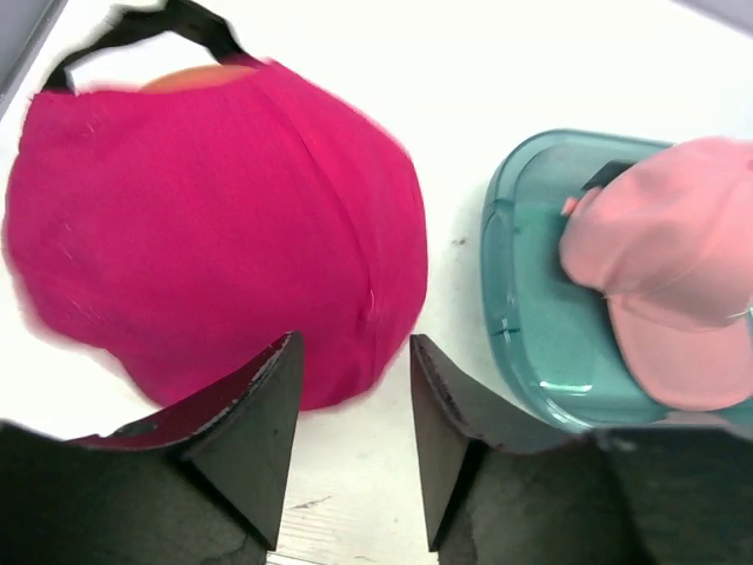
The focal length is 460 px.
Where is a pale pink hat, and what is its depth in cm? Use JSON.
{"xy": [660, 240], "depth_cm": 34.9}
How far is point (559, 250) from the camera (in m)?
0.454
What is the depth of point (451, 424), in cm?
7.7
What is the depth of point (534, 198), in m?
0.450
